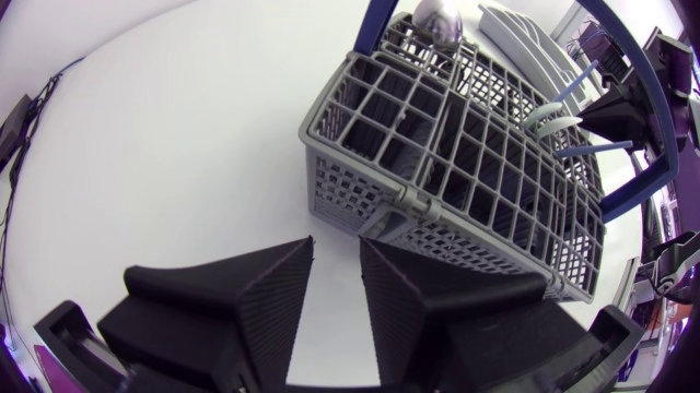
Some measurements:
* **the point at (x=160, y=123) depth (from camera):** 0.226 m
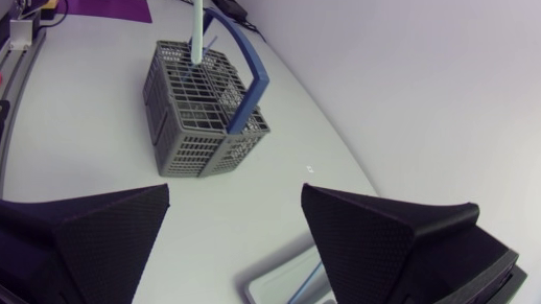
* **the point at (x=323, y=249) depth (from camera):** 0.092 m
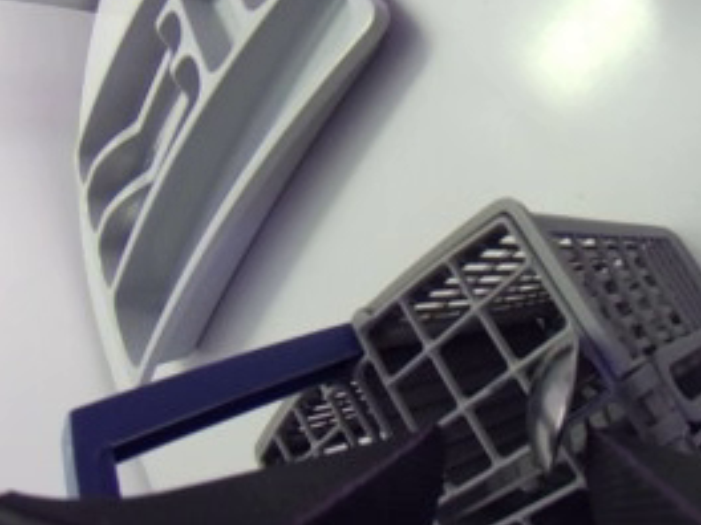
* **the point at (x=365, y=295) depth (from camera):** 0.346 m
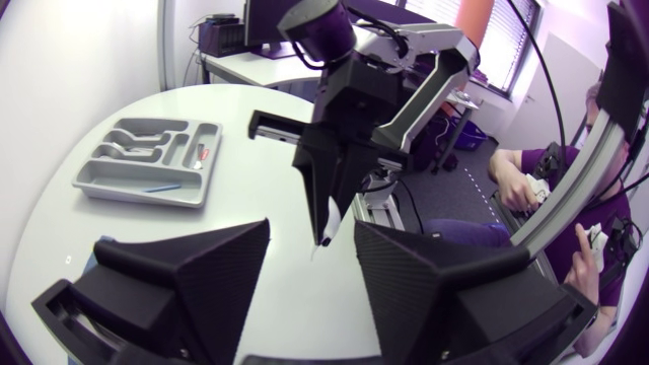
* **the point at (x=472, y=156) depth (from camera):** 2.303 m
